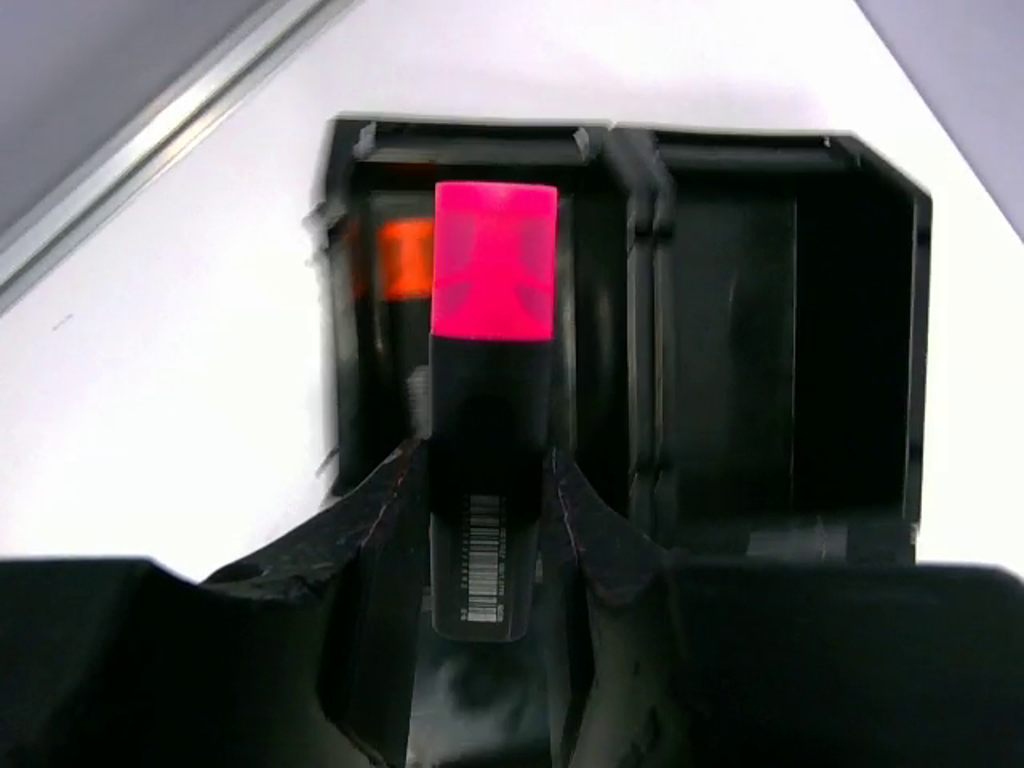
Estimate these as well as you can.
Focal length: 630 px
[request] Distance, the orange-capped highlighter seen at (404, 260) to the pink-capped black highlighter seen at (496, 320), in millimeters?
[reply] around 164 mm
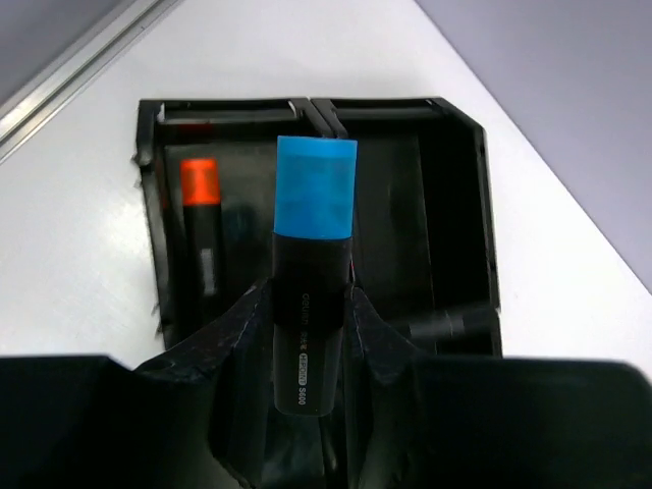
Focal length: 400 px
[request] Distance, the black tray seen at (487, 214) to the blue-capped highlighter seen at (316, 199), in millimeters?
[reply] around 220 mm
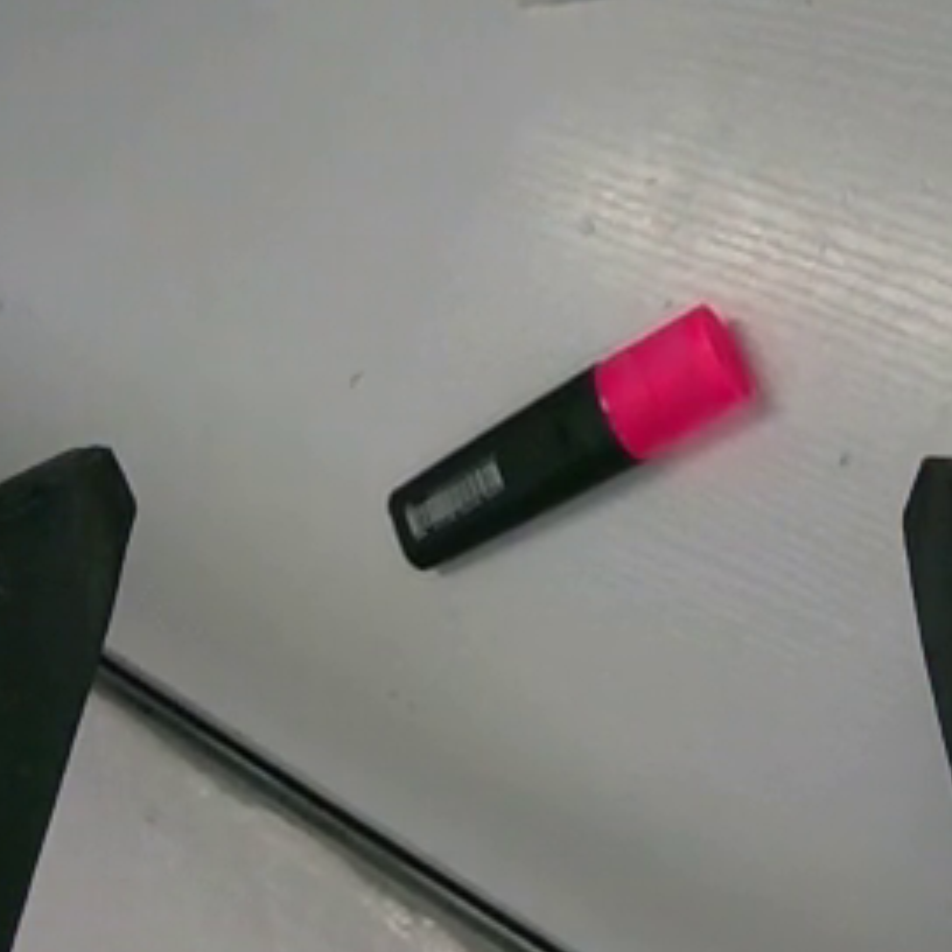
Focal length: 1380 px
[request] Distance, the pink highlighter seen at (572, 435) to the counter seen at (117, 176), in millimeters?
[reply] around 205 mm
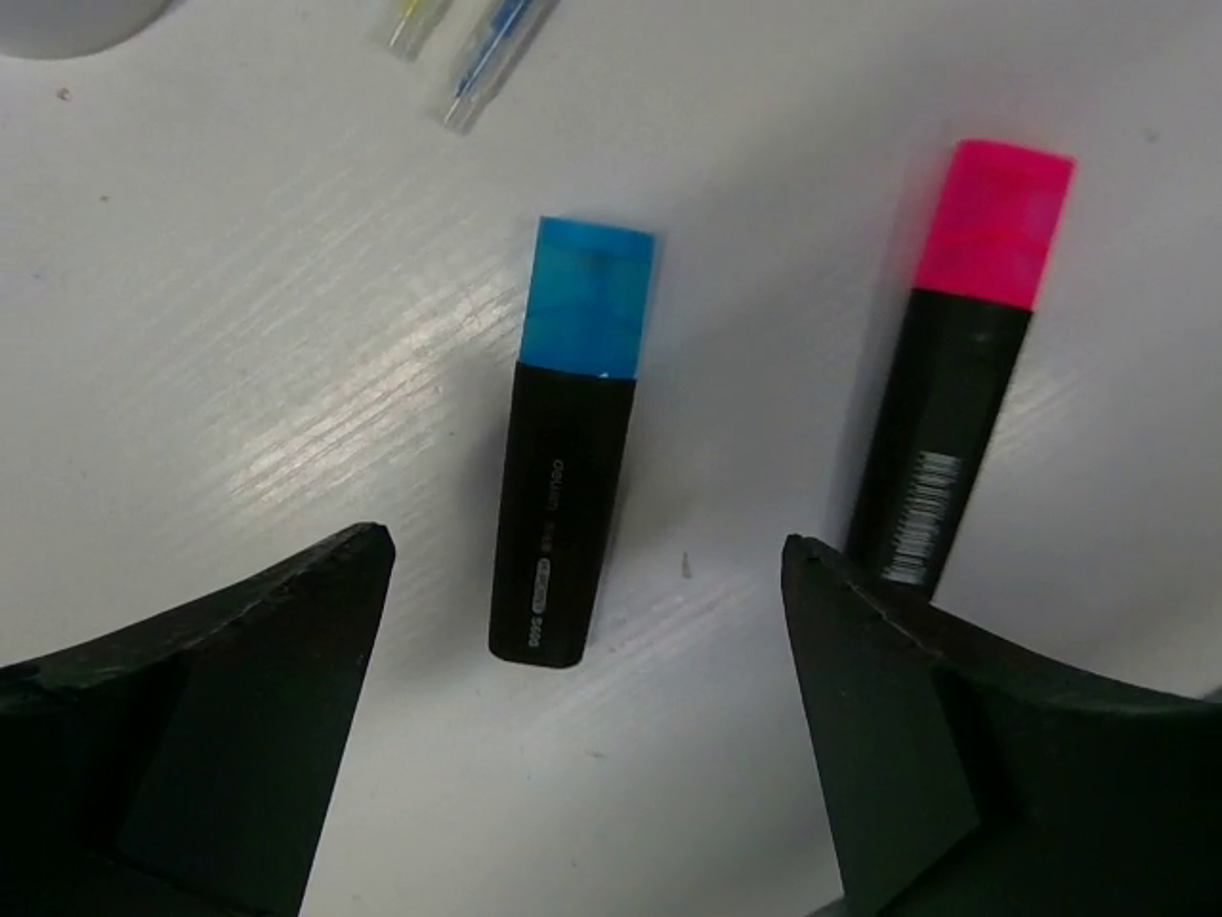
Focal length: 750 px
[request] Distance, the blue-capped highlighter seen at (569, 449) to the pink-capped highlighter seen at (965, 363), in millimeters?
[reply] around 90 mm
